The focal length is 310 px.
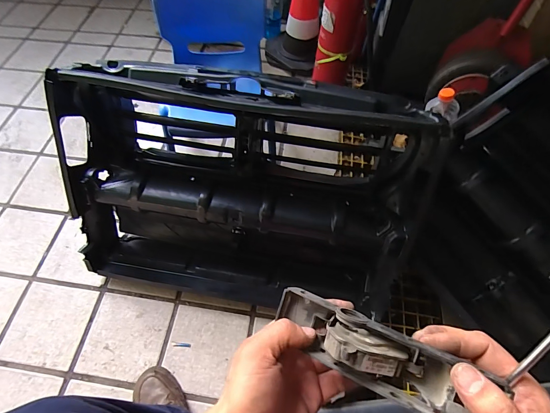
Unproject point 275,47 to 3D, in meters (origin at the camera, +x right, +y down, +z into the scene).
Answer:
(0.003, -0.710, 1.396)

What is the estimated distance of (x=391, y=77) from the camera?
1167 millimetres

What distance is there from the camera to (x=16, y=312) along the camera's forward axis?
820mm

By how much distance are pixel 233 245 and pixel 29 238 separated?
0.69 meters

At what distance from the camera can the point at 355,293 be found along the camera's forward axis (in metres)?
0.85

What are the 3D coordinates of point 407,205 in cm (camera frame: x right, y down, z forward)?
(29.1, -0.1, 69.0)

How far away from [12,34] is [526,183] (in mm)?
2114

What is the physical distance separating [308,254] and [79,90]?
68.2cm

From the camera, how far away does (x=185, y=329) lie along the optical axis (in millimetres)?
817

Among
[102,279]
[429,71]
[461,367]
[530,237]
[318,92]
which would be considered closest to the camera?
[461,367]

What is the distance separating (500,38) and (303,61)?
68.8 cm

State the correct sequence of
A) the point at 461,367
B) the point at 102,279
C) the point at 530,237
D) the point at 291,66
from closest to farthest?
the point at 461,367 < the point at 530,237 < the point at 102,279 < the point at 291,66

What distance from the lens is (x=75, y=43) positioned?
4.579 ft

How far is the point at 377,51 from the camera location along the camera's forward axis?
3.753 ft

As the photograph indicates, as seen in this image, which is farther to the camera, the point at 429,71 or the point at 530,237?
the point at 429,71

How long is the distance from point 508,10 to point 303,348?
1.17 meters

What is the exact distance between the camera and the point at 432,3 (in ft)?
3.22

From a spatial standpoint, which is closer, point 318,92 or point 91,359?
point 318,92

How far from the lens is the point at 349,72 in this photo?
4.431ft

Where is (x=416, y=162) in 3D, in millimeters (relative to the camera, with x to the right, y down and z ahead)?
(309, -95, 686)

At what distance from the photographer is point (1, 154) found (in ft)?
3.49

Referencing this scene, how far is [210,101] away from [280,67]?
2.862 ft

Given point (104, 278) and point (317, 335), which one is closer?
point (317, 335)
